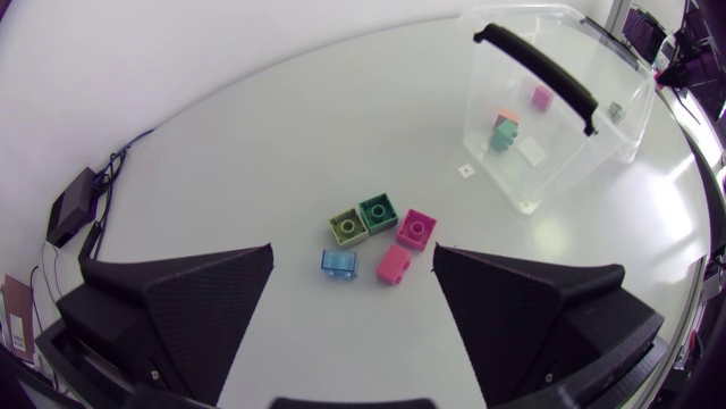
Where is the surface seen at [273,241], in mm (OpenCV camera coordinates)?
(-90, 64, 281)

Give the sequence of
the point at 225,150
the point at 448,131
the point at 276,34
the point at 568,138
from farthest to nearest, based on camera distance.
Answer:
the point at 276,34 → the point at 225,150 → the point at 448,131 → the point at 568,138

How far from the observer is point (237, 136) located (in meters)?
0.373

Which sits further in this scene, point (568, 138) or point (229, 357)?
point (568, 138)

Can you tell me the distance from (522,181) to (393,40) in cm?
37.3

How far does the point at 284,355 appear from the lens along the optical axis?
0.215 m

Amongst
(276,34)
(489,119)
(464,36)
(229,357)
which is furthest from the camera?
(464,36)

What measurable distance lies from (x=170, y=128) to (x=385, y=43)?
1.536ft

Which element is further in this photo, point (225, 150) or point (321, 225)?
point (225, 150)

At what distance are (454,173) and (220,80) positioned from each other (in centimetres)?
46.5

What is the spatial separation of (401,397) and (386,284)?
12.1 centimetres

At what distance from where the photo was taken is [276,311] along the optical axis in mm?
240

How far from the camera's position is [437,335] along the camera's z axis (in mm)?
211

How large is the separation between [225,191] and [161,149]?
0.219m

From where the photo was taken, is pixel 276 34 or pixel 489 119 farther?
pixel 276 34

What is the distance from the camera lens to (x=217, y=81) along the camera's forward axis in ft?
1.452

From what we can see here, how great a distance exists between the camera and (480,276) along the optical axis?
0.228 ft

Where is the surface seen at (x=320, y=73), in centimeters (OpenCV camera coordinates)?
(-5.7, -19.9, 42.6)

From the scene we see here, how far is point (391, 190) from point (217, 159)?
0.864ft

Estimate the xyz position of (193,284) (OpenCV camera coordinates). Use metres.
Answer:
(-0.040, 0.025, 0.052)

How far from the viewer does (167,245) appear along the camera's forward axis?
11.46 inches

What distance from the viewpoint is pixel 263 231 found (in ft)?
0.945

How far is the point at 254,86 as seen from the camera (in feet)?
1.424
